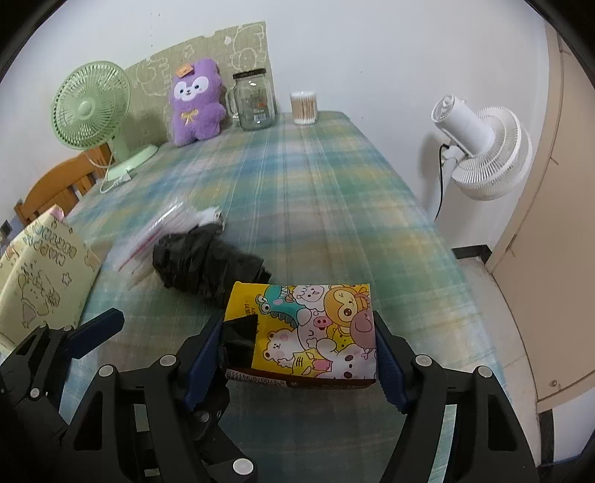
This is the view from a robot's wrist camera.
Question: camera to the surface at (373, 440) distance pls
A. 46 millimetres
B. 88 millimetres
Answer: B.

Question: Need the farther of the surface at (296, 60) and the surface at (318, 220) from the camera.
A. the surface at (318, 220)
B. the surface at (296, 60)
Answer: B.

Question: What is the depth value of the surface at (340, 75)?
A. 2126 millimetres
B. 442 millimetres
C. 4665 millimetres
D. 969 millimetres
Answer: B.

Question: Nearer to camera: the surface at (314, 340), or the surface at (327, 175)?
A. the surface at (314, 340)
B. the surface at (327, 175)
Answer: A.

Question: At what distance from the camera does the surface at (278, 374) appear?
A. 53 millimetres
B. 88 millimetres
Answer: B.

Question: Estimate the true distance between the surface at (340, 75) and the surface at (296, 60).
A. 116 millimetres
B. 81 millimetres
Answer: A.

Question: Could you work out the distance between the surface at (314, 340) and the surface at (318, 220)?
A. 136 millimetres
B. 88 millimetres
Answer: A.

